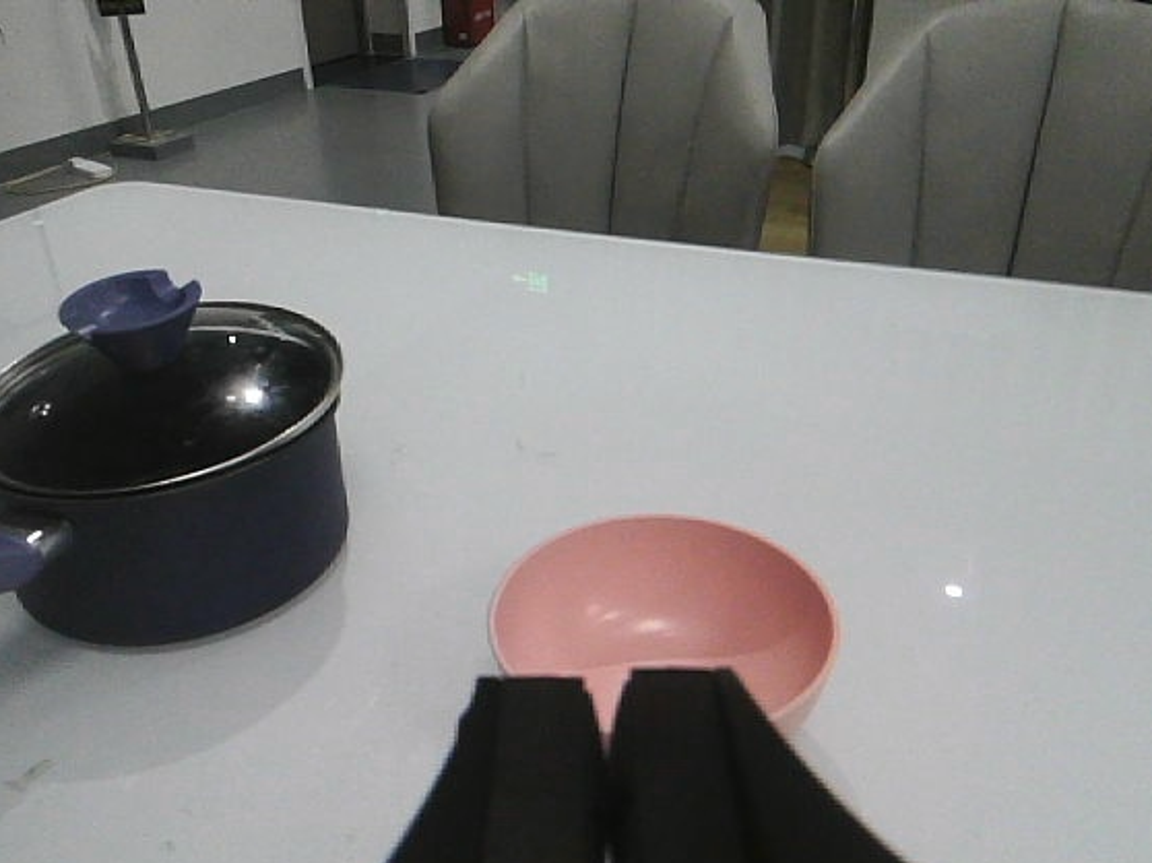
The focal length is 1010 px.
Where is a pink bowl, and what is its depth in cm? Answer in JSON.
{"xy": [626, 593], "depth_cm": 45.3}
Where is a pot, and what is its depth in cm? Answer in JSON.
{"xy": [149, 469], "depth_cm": 42.5}
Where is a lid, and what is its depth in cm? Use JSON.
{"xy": [67, 422], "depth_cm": 45.3}
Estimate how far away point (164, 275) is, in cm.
48.5
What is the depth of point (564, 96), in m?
1.416
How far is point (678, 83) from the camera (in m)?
1.353
